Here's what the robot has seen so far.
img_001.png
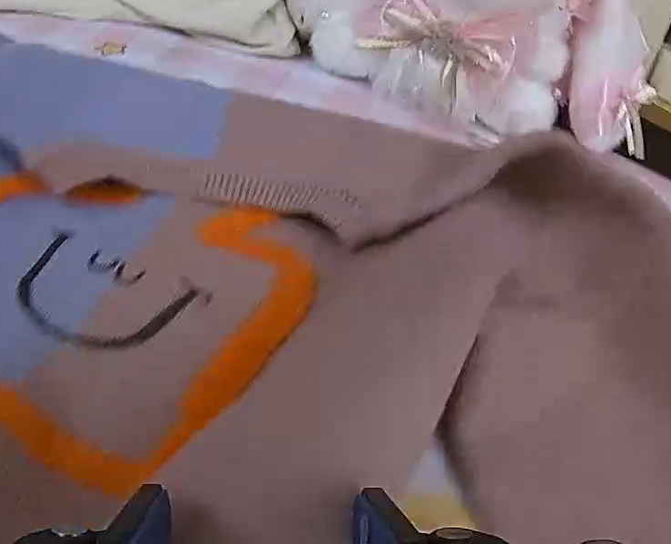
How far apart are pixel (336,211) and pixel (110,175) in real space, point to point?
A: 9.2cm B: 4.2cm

A

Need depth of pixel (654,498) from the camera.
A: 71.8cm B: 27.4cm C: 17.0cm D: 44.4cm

C

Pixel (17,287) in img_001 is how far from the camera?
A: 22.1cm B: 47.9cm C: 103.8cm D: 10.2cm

A

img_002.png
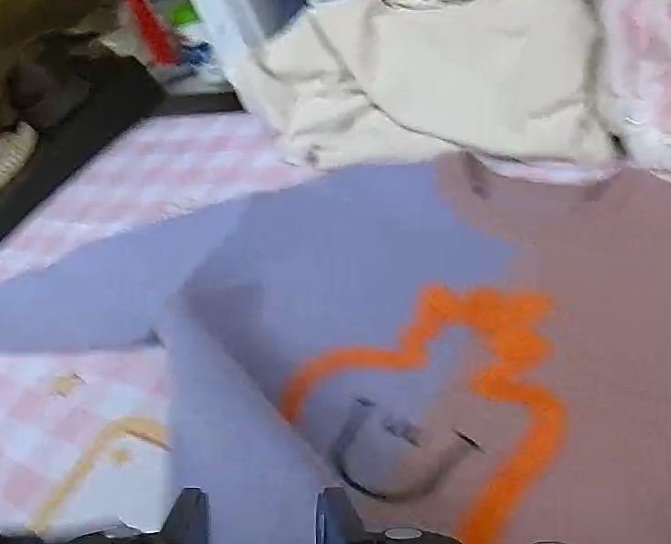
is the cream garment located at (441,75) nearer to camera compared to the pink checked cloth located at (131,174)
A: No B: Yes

B

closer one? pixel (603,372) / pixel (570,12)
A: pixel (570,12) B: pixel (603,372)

B

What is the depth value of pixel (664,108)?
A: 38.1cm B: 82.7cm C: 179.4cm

A

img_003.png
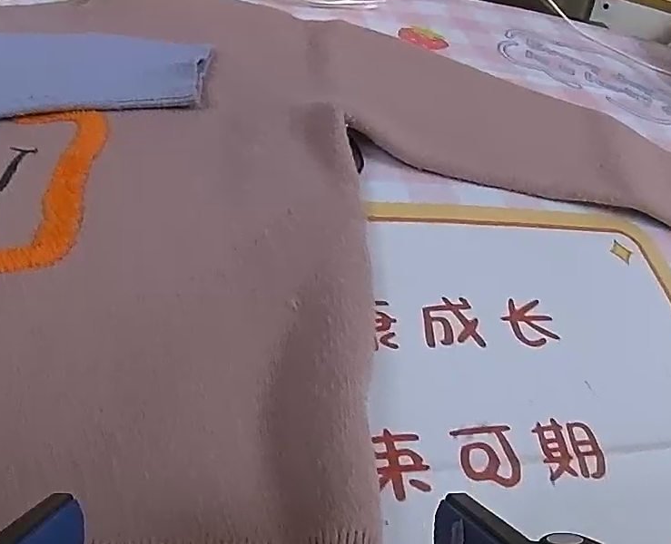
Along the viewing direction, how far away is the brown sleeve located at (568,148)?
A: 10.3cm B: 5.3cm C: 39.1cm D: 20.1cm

C

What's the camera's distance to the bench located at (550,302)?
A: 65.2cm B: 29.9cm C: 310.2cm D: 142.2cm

B

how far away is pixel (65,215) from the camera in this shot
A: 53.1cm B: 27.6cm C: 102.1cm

B

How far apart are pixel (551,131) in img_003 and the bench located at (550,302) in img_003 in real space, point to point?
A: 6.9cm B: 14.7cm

B

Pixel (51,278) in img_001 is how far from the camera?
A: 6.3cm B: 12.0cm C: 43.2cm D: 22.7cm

D

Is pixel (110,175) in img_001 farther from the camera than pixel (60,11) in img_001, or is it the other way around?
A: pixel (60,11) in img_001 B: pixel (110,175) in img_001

A

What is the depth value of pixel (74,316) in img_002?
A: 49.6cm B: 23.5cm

A

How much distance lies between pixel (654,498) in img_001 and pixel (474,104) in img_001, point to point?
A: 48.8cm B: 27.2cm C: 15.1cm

B

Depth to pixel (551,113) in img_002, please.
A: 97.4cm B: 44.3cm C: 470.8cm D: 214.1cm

B

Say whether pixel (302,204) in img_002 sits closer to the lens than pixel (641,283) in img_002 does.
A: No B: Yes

A

